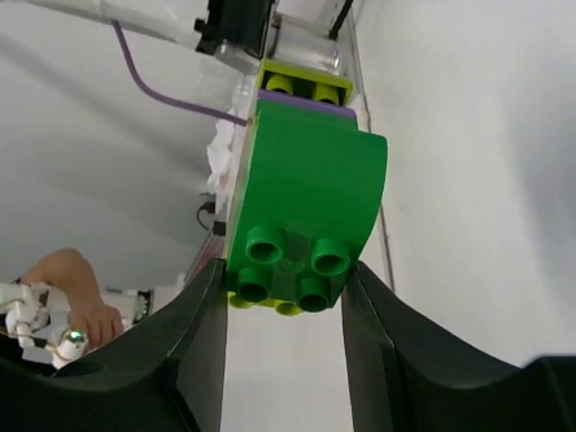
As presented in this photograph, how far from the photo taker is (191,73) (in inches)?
43.06

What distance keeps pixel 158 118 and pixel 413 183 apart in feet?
3.141

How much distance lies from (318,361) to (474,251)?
0.231 meters

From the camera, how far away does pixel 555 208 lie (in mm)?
268

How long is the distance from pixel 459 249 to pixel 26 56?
105.8 cm

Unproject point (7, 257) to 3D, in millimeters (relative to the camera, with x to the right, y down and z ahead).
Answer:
(-983, 145, 1790)

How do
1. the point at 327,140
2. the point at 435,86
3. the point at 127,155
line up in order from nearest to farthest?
the point at 327,140, the point at 435,86, the point at 127,155

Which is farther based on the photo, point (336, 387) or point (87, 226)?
point (87, 226)

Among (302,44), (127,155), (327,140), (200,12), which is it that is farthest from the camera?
(127,155)

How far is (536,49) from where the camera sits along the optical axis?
0.982 ft

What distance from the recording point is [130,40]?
1024 mm

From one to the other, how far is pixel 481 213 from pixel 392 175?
0.125m

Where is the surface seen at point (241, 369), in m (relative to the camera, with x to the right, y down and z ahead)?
(-0.066, 0.218, 0.734)

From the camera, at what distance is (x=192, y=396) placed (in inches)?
3.33

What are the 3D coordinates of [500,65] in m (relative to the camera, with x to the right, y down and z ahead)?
(0.138, -0.098, 0.327)

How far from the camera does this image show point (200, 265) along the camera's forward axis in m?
1.072

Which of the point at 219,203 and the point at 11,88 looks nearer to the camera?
the point at 219,203

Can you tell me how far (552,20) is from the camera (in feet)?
0.952

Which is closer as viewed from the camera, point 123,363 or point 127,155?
point 123,363

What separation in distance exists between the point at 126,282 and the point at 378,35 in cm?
165.7

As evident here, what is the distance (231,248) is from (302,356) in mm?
433

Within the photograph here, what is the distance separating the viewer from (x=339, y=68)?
1.828ft

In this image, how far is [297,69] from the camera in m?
0.167
